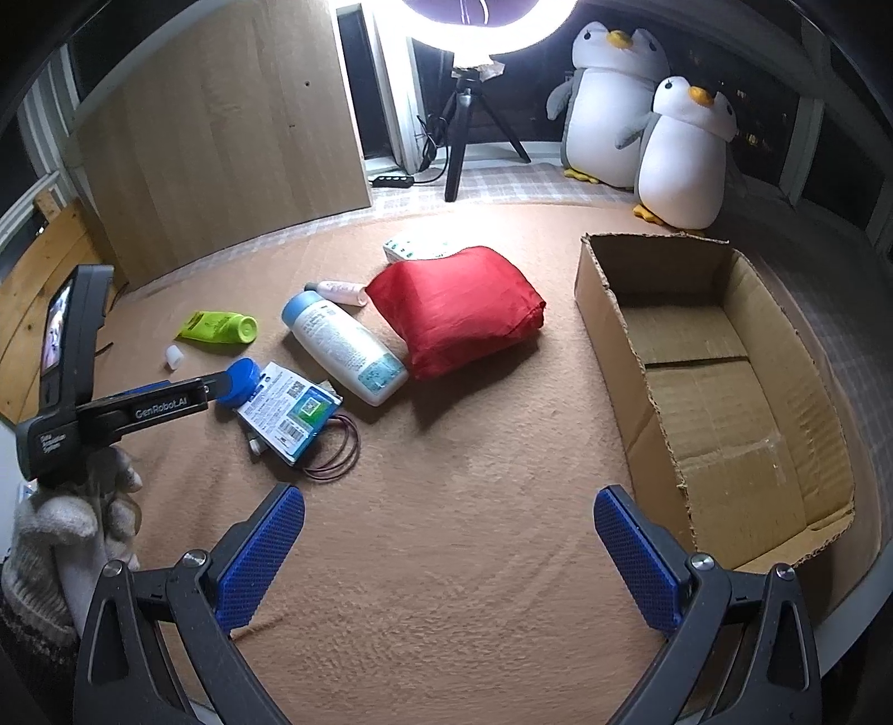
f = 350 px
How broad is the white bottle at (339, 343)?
4.5cm
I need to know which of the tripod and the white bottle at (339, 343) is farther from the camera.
The tripod
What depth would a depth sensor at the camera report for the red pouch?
23.1cm
